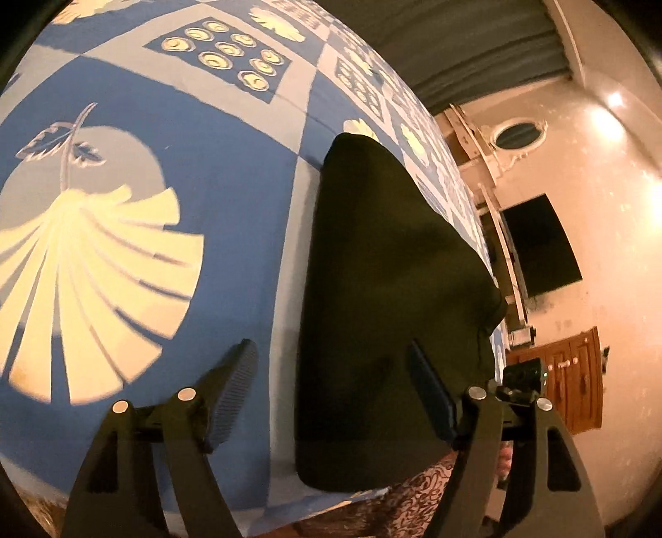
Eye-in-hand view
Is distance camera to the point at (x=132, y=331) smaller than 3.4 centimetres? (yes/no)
no
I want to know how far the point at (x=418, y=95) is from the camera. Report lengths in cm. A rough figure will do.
229 centimetres
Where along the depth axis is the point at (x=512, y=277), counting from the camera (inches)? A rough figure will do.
59 inches
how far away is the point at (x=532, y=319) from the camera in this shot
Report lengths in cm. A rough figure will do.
147 centimetres
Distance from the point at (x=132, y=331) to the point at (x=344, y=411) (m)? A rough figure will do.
0.11 metres
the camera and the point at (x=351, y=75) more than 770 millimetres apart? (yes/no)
no
